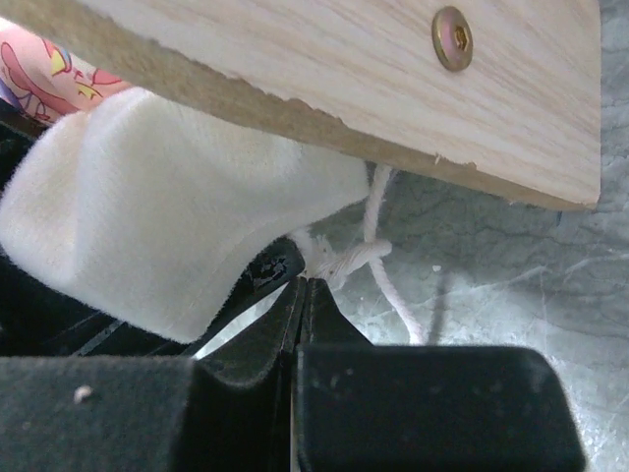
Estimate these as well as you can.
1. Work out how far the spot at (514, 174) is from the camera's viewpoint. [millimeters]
About 99 mm from the camera.
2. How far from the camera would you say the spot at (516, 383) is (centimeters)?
It's roughly 3.2 cm from the lens.
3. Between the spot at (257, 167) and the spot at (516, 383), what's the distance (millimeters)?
That's roughly 64 mm.
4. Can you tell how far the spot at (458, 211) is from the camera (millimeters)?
185 mm or so.
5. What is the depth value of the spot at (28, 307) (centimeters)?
11.4 cm.
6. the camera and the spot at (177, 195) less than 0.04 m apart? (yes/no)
no
